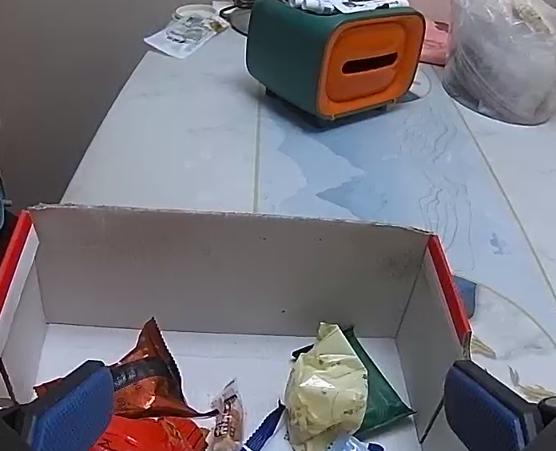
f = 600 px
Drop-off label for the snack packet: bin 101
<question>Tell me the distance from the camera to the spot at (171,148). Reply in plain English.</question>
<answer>Somewhere near 0.654 m.</answer>
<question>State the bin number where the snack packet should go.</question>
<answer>Bin 101</answer>
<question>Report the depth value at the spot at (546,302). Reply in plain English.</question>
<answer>Roughly 0.522 m from the viewpoint.</answer>
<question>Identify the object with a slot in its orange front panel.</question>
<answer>It looks like a tissue box.</answer>
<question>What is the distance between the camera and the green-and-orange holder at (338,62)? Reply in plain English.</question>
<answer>Estimated at 0.670 m.</answer>
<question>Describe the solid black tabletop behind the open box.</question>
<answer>The tabletop isn't black; it is pale white and light blue with a painted-looking pattern.</answer>
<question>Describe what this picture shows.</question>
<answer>An open box holding several wrapped snack packets sits between two blue gripper pads, with a tissue box and a clear plastic bag on the pale table behind it.</answer>
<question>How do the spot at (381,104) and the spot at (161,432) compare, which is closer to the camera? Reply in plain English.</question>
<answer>the spot at (161,432)</answer>
